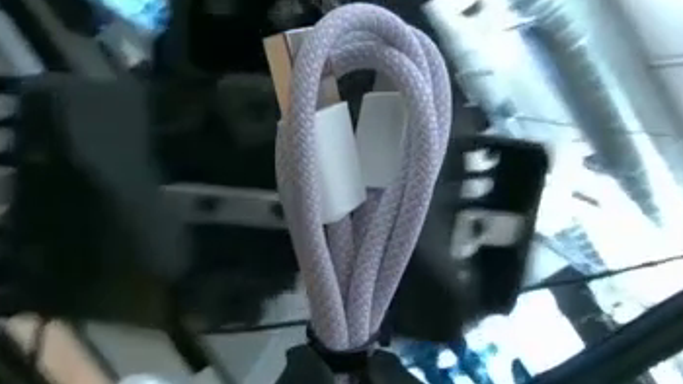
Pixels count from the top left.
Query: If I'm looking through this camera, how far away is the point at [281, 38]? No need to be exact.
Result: ~10 cm.
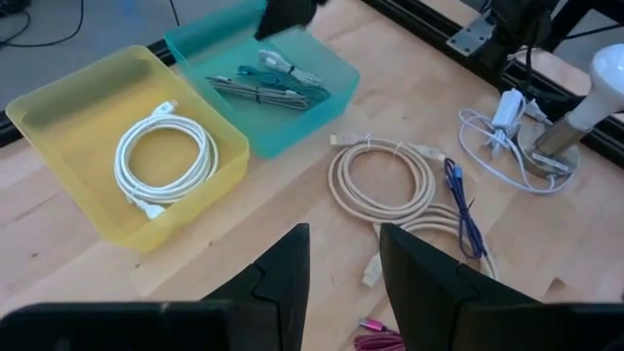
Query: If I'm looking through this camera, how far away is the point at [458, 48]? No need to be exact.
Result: ~59 cm.
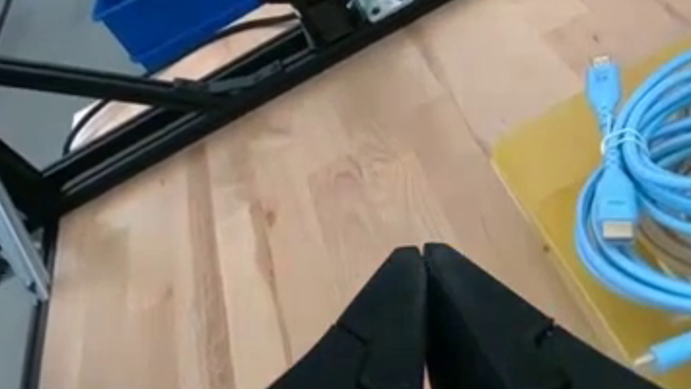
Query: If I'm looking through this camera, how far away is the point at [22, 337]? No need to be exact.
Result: ~59 cm.
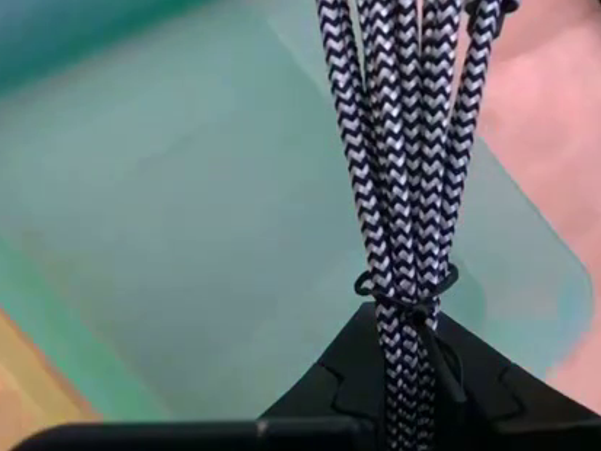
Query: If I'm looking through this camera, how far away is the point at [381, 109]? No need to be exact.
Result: ~7 cm.
